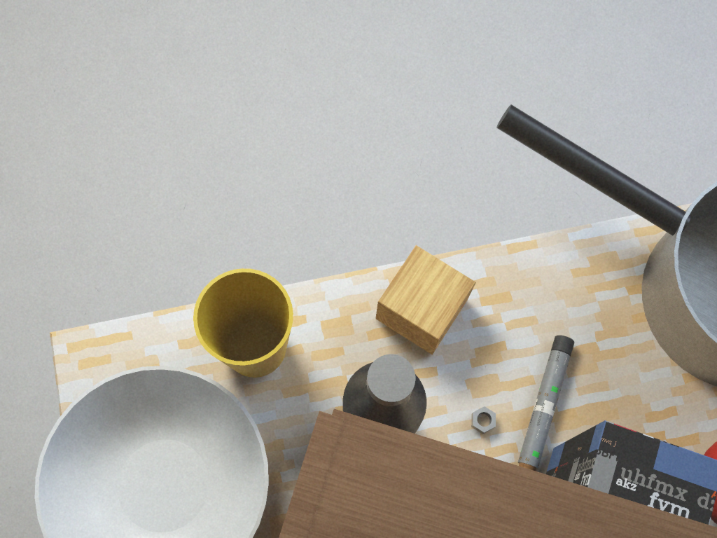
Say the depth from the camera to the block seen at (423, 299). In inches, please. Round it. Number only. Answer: 31
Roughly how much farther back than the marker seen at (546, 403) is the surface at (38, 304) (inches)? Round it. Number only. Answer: 26
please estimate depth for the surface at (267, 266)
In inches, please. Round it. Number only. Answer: 59
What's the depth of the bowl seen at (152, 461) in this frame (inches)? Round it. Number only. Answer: 32
